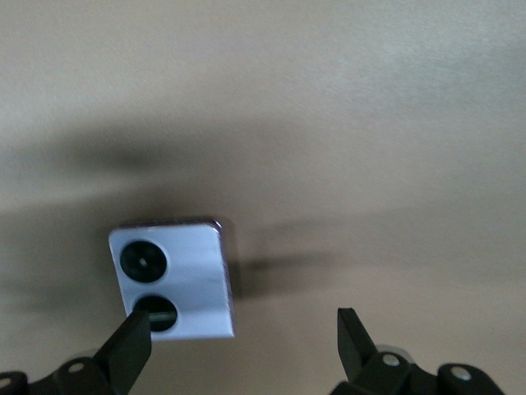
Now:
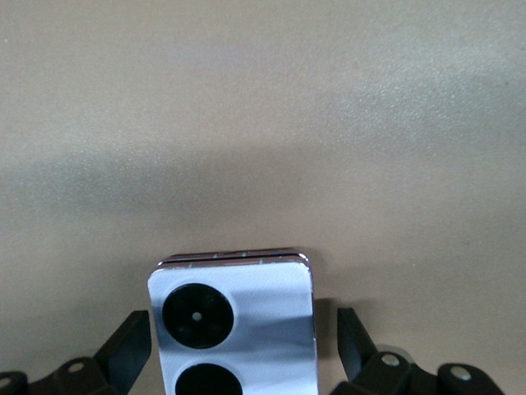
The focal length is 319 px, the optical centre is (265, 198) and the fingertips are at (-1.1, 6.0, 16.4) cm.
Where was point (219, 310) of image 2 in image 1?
[157, 258]
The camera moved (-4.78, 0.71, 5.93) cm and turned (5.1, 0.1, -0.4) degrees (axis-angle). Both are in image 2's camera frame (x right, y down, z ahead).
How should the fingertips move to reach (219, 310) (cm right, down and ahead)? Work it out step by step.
Same point in image 1: (157, 258)
Lens distortion: small
Corrected for the turn = (157, 258) rotated by (-5.1, -0.1, 0.4) degrees = (154, 287)
Disparity in x = 154 - 219 = -65 px
Pixels from centre = 154 - 265 = -111 px
Depth = (focal length * move right - pixels from centre * move ahead) / disparity = (319 * (-4.78) - (-111) * 5.93) / (-65) = (-1524.82 - (-658.23)) / (-65) = -866.59 / (-65) = 13.3 cm
Right of the camera = (x - centre x) * depth / focal length = (219 - 265) * 13.3 / 319 = -1.9 cm
Down from the camera = (y - centre y) * depth / focal length = (310 - 198) * 13.3 / 319 = 4.7 cm
From the fingertips = (right, down, depth) - fingertips = (-1.9, 4.7, 13.3) - (-1.1, 6.0, 16.4) = (-0.8, -1.3, -3.1) cm
Between the fingers? maybe
